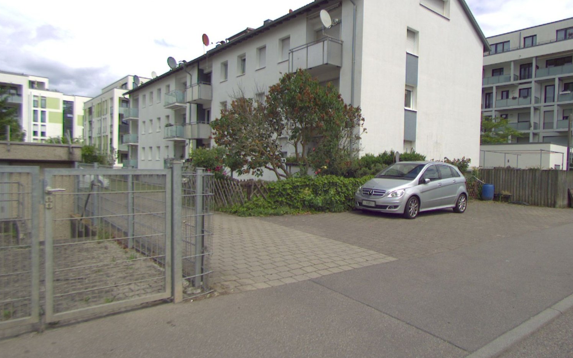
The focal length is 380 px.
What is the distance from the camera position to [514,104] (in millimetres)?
42751

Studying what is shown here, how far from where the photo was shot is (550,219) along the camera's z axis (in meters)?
10.7

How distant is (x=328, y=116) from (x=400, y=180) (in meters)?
2.58

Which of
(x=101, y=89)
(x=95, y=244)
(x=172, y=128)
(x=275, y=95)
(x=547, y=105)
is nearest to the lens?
(x=95, y=244)

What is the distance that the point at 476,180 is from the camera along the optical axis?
1551 centimetres

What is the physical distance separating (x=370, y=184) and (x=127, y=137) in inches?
1507

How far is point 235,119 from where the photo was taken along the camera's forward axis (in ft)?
35.3

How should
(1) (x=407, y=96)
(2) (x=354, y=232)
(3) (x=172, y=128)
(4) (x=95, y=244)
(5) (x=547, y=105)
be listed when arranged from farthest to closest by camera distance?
(5) (x=547, y=105), (3) (x=172, y=128), (1) (x=407, y=96), (2) (x=354, y=232), (4) (x=95, y=244)

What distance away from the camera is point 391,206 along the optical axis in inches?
390

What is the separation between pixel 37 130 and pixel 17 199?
8629 cm

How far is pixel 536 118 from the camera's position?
135ft

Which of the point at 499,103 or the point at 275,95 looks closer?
the point at 275,95

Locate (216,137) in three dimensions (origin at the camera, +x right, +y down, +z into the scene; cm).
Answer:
(-191, -110, 1060)

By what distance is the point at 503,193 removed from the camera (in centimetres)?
1618

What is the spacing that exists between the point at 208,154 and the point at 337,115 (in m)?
6.68

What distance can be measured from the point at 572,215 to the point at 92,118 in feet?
252

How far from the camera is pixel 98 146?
69.1 meters

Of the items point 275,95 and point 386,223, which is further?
point 275,95

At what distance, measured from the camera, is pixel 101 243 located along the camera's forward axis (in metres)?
6.57

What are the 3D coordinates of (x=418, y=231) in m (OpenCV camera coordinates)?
(2.83, 1.09, 7.93)

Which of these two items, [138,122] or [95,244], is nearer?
[95,244]

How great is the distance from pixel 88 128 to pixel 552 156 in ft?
253

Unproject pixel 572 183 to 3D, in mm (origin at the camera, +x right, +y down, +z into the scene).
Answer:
(12294, 198, 15483)
